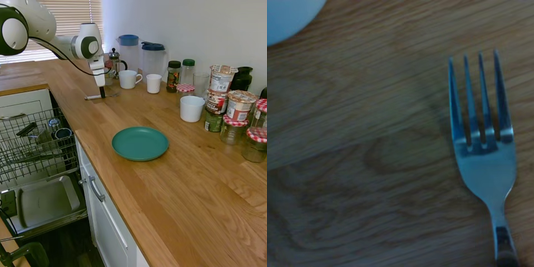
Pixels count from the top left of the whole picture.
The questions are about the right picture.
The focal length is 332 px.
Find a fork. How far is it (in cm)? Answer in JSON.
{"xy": [484, 155], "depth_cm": 15.4}
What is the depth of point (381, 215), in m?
0.155
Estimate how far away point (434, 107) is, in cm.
16.3
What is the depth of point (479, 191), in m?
0.151
